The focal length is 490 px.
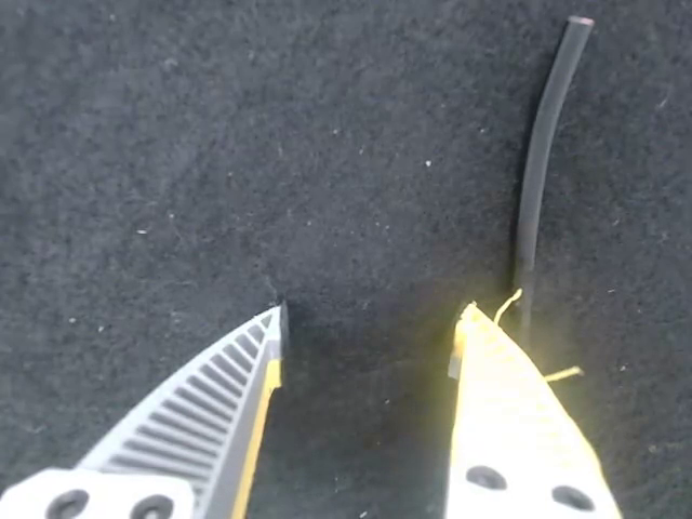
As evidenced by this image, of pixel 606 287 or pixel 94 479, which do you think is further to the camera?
pixel 606 287

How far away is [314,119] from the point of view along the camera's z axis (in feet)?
0.353

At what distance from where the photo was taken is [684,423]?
14.8cm

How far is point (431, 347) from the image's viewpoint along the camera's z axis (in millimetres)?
127

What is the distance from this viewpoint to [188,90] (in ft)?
0.336

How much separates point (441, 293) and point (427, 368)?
0.068 ft

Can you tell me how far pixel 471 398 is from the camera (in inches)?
3.49

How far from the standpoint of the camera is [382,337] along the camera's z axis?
0.124 metres

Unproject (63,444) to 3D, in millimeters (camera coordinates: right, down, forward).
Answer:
(-65, 46, 119)

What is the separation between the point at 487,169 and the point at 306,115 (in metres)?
0.044

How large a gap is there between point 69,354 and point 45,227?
0.030 meters

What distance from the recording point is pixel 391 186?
0.374ft

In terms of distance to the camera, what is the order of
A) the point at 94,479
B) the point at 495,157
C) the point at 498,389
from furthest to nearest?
the point at 495,157
the point at 498,389
the point at 94,479

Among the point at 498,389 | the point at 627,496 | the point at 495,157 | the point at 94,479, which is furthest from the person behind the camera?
the point at 627,496

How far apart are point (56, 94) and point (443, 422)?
121 mm

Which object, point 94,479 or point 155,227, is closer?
point 94,479

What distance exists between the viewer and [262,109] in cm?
10.6

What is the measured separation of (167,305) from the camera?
11.4 centimetres

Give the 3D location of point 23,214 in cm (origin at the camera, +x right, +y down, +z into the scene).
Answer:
(-6.5, -0.8, 10.4)

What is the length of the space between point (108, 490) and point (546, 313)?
10.8 cm

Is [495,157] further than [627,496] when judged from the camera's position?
No

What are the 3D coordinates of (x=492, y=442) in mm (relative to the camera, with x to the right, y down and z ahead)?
(25, 30, 78)

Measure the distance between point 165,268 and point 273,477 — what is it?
6.3 centimetres
